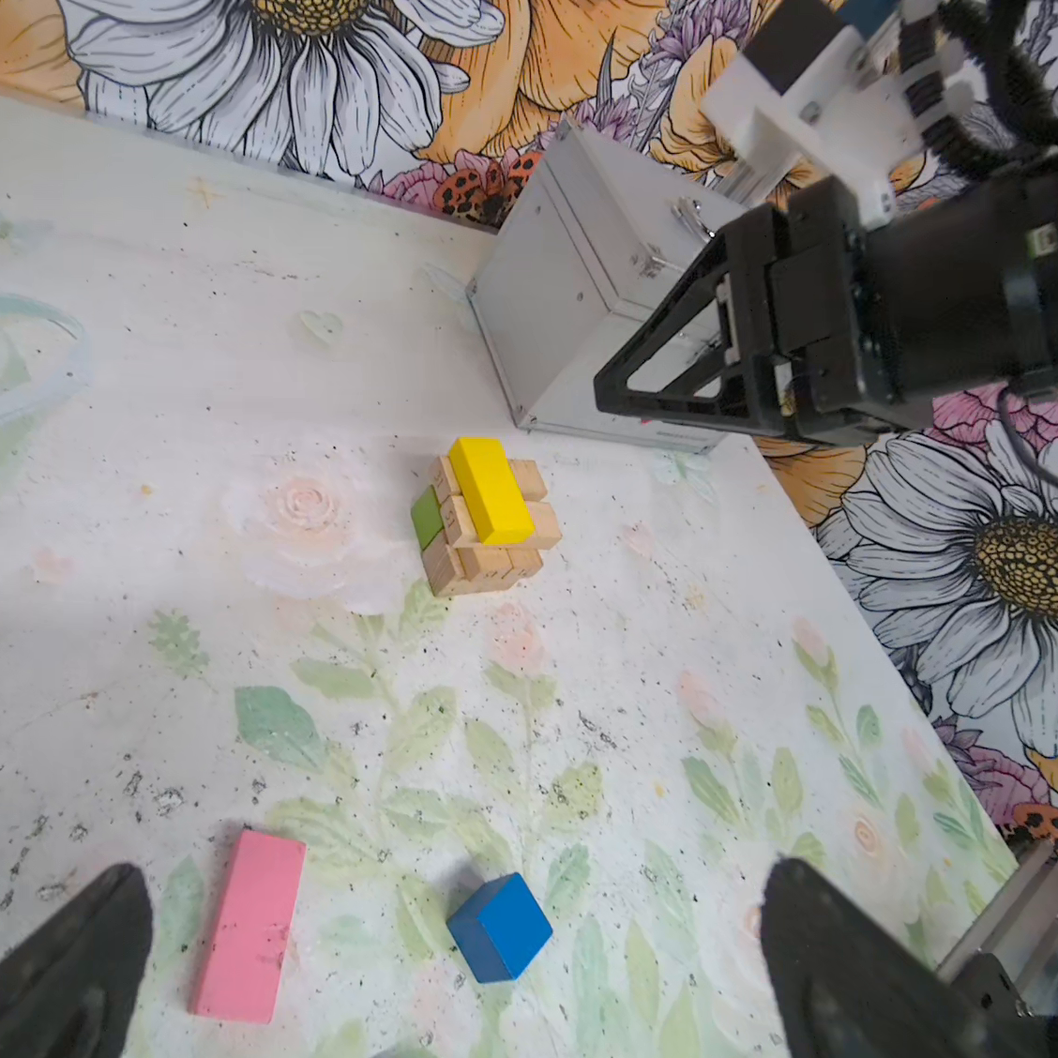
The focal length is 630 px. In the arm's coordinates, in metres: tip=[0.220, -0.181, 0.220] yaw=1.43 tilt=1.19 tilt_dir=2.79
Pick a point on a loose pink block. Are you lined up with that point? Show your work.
Loose pink block: at (249, 927)
Going straight down, the gripper lands at: (202, 1009)
Gap right in the image ≈ 0.012 m
Gap up in the image ≈ 0.025 m
Image right, in the arm's axes = (cos(yaw), sin(yaw)) = (cos(1.43), sin(1.43)) = (0.140, 0.990)
Image up, in the arm's axes = (-sin(yaw), cos(yaw)) = (-0.990, 0.140)
Move = gap right × image right + gap up × image up = 0.012 × (0.140, 0.990) + 0.025 × (-0.990, 0.140) = (-0.023, 0.015) m
New position = tip + move = (0.220, -0.181) + (-0.023, 0.015) = (0.197, -0.166) m
Distance to move = √((-0.023)² + 0.015²) = 0.027 m
Lined up (within 0.02 m)? 0.027 ≥ 0.02, so no
